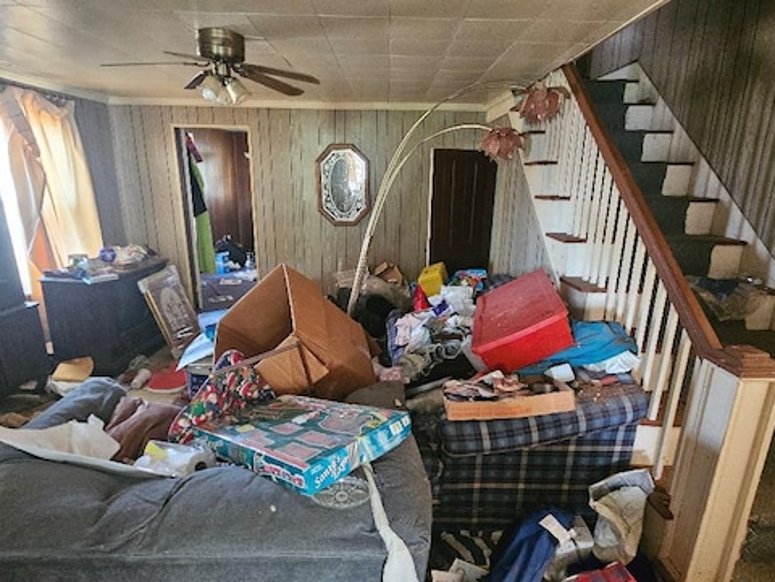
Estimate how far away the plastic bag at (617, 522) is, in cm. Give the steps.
Endpoints: (625, 471), (625, 564)
True size: about 34.8 cm
Apparent size = 564 - 471 = 93 px
Focal length: about 420 px
Distance = focal length * true size / apparent size = 420 * 34.8 / 93 = 157.2 cm
